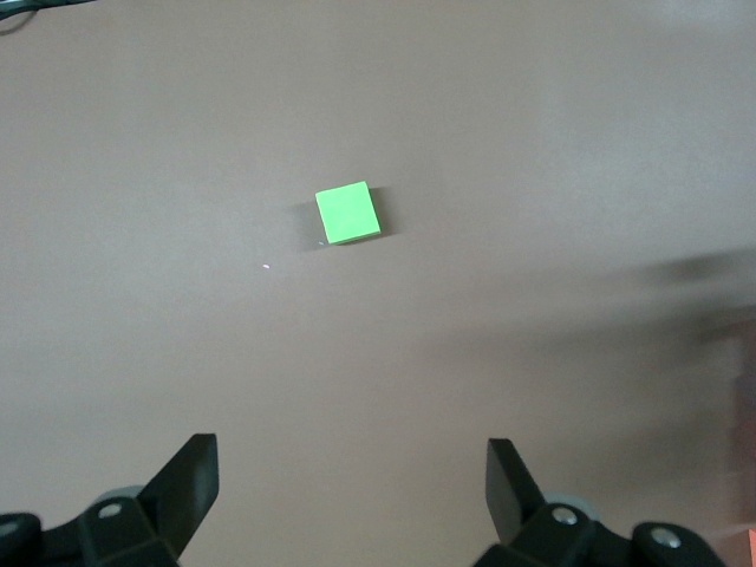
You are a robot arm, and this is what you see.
offset from gripper axis to the green block: 3 centimeters left, 12 centimeters up
